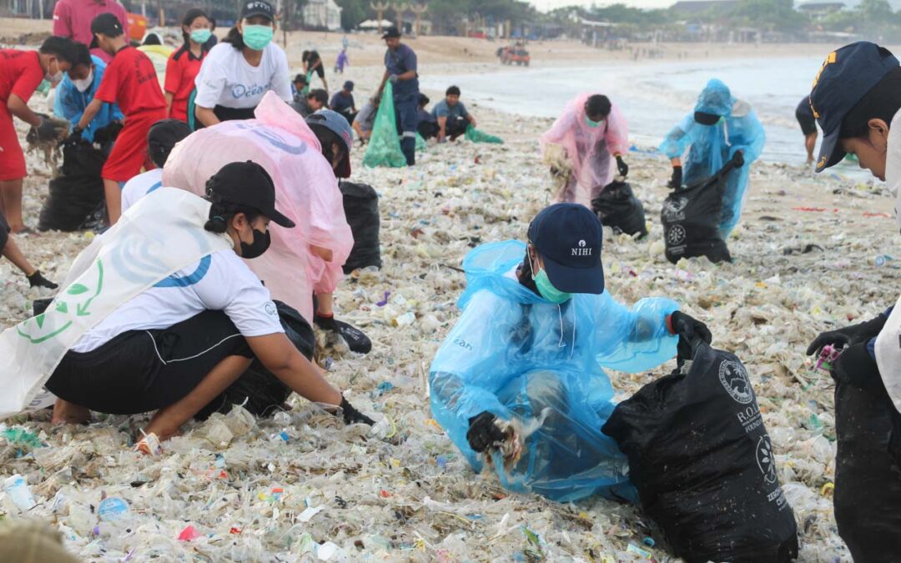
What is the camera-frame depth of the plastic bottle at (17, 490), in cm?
276.0
